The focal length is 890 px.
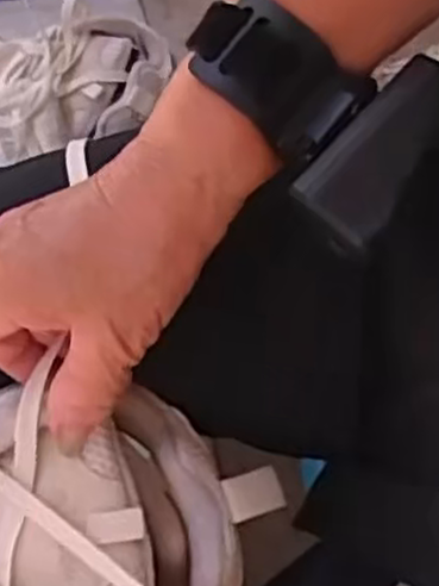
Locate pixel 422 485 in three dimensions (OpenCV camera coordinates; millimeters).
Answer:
(67, 61, 316)

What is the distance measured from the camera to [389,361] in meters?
0.338

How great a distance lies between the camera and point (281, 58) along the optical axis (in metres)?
0.286

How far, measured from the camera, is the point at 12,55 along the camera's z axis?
2.127 feet

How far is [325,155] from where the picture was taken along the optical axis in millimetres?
294

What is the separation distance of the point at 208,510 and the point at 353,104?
166 mm

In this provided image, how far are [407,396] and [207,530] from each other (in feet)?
0.312

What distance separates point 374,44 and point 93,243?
11.8 cm

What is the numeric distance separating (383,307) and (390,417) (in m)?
0.039

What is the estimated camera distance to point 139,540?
0.336m

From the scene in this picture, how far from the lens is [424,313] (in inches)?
12.41

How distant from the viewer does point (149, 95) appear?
0.579 metres

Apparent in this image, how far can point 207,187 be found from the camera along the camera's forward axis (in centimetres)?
29.8

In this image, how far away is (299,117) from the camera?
29.6 cm

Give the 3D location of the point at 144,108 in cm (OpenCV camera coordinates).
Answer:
(-5.0, -12.2, 57.9)

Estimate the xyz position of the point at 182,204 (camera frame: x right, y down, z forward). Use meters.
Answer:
(-0.012, -0.030, 0.297)
